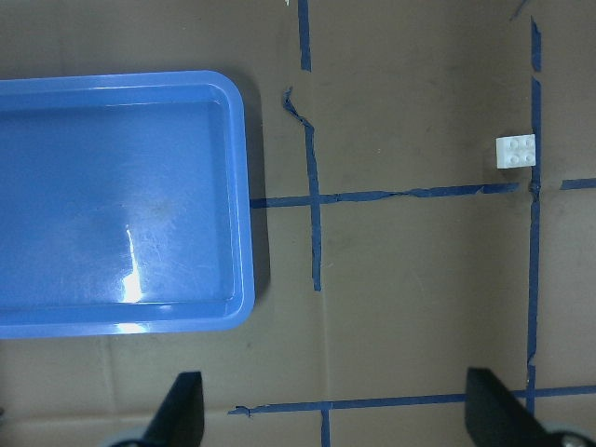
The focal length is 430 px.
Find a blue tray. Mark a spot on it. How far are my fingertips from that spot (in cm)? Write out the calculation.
Where the fingertips would meet: pixel (332, 382), depth ≈ 16.0 cm
Blue tray: pixel (125, 223), depth ≈ 46.8 cm
Ahead = object depth - fingertip depth = 46.8 - 16.0 = 30.8 cm
Right of the fingertips ≈ -20.5 cm
Down from the fingertips ≈ -5.7 cm
Distance = √(ahead² + right² + down²) = √(30.8² + (-20.5)² + (-5.7)²) = 37.4 cm
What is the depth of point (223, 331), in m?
0.487
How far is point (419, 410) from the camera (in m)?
0.501
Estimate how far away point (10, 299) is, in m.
0.481
